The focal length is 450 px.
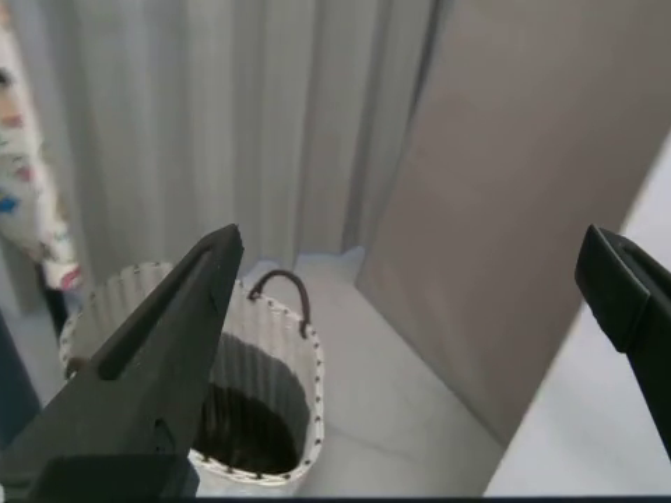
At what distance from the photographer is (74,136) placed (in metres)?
1.155

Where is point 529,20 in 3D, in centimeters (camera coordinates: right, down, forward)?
(45.0, -53.8, 99.9)

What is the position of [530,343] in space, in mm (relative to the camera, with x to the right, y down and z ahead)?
(487, 228, 1077)

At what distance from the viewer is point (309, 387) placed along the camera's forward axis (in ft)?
2.694

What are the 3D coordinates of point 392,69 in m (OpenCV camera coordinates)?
(0.189, -0.601, 1.467)

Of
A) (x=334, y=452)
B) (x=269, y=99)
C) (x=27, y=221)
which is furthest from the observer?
(x=269, y=99)

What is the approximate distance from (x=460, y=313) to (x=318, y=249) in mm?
706

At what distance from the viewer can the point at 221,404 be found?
3.415 ft

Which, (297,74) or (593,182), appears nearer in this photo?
(593,182)

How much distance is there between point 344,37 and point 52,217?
105.3cm

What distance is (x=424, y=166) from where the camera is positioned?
4.513 feet

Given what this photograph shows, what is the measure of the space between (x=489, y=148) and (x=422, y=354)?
67.7 cm

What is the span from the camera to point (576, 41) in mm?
904

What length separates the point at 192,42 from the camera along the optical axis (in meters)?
1.186

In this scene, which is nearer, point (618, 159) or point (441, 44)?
point (618, 159)

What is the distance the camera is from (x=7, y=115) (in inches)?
18.85

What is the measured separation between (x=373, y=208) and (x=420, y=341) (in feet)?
1.948

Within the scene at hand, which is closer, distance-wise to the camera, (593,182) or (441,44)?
(593,182)

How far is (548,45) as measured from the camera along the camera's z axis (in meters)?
0.962

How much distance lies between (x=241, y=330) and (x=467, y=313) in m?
0.652

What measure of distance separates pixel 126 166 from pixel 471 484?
1242 millimetres

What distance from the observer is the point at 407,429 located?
3.920ft

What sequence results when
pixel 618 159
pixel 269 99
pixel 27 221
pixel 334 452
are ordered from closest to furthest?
pixel 27 221, pixel 618 159, pixel 334 452, pixel 269 99
